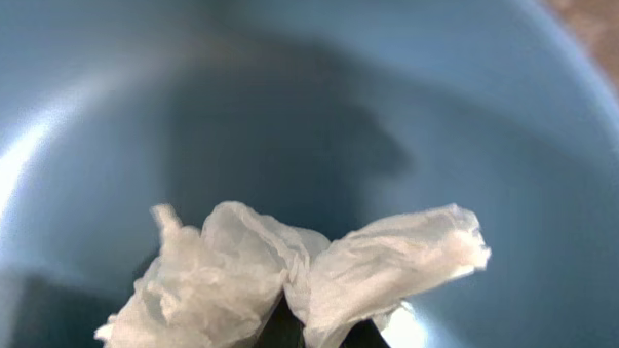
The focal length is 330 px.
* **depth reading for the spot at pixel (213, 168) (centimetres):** 10.8
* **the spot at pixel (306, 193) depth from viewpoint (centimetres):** 10.6
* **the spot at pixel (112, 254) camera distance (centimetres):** 11.1
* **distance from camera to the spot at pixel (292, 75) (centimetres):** 10.4
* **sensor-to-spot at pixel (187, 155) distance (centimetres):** 10.8
